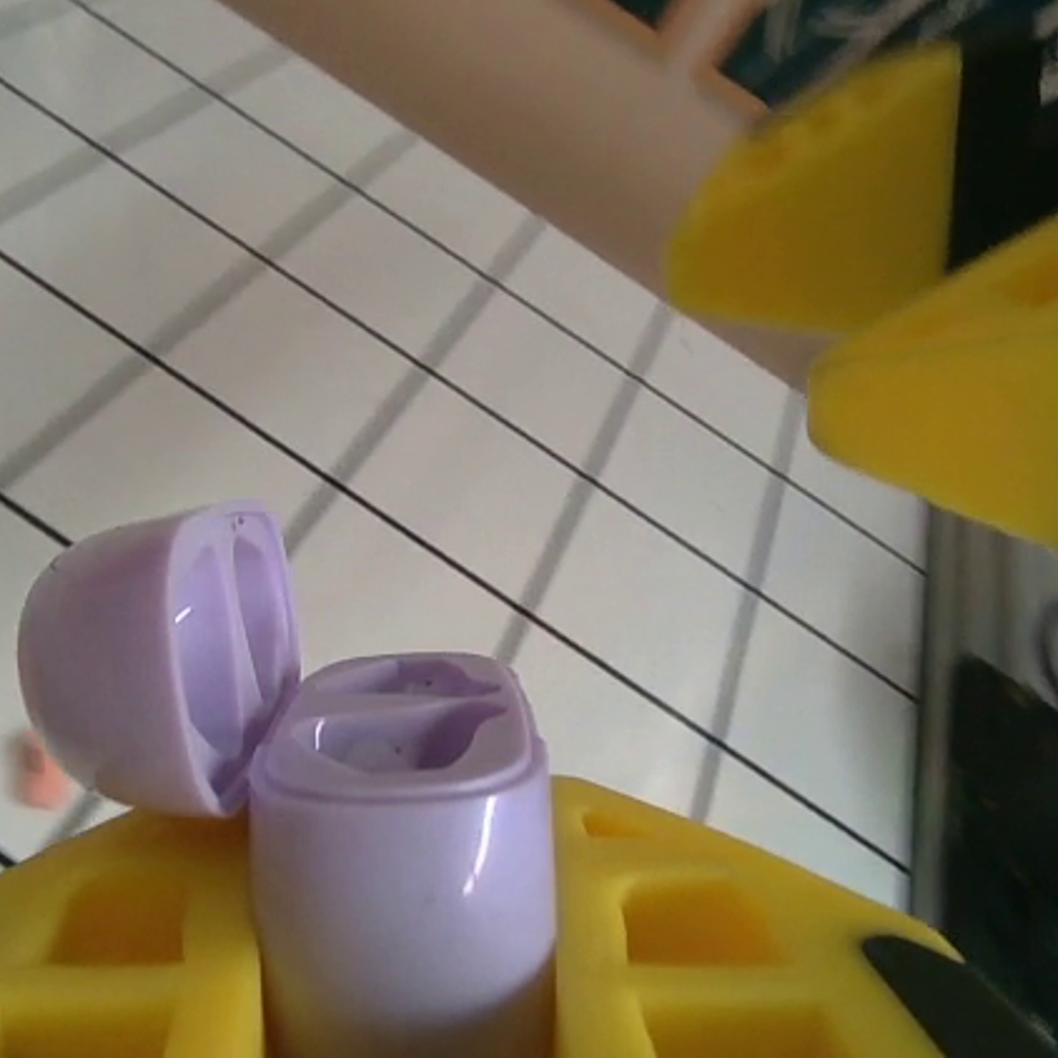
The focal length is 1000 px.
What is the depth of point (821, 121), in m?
0.18
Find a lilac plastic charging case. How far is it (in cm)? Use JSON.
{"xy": [392, 775], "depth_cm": 6.6}
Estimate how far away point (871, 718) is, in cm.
47.7
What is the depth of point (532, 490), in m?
0.48
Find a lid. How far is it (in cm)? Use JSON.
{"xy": [159, 650], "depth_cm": 7.2}
